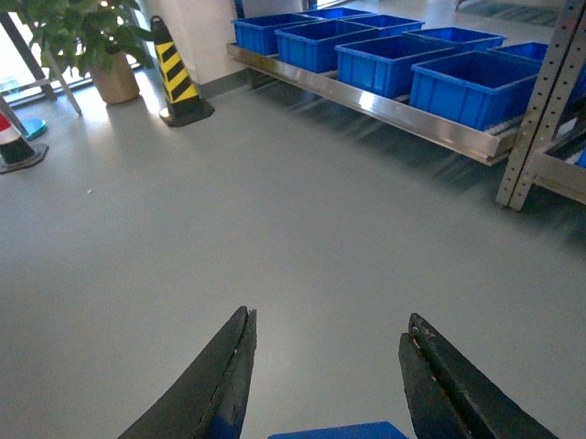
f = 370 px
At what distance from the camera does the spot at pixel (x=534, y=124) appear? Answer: It's 50.9 inches away.
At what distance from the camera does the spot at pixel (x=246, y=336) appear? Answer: It's 5.2 inches away.
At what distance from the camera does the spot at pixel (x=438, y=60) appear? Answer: It's 61.4 inches away.
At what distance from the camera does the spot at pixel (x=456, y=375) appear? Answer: It's 2.9 inches away.
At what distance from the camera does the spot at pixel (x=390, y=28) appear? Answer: It's 85.5 inches away.
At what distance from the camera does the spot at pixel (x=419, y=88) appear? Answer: It's 58.5 inches away.
